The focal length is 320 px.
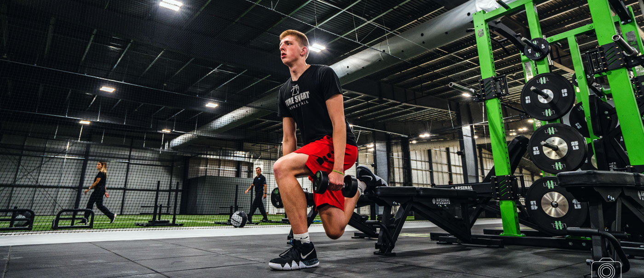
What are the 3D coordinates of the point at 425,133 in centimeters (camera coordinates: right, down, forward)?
(340, -18, 1049)

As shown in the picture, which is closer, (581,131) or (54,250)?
(54,250)

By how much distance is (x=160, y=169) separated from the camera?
16.2 metres

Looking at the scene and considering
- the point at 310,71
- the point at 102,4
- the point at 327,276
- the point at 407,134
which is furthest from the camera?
the point at 407,134

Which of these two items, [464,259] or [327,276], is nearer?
[327,276]

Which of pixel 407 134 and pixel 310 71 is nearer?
pixel 310 71

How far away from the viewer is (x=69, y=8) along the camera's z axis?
506 centimetres

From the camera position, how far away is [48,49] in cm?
764

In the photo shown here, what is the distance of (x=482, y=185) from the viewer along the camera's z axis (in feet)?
10.2

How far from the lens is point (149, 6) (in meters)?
5.81

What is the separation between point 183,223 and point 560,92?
7.53 meters

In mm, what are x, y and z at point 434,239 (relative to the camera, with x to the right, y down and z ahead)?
(1163, 1037, 3314)

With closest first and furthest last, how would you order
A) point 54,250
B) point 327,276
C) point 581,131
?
point 327,276
point 54,250
point 581,131

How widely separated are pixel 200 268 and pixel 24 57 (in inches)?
378

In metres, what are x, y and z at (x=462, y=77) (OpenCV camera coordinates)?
(4.17, -1.83, 9.51)

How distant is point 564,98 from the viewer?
2654 mm

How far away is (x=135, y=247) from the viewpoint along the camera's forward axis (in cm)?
258

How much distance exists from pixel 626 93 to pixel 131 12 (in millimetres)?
7222

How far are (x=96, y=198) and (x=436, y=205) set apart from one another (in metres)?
5.94

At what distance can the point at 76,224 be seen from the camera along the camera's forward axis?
654 cm

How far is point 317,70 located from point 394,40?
16.8 feet

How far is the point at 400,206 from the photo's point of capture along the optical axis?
8.12 feet

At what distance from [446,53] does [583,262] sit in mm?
7050
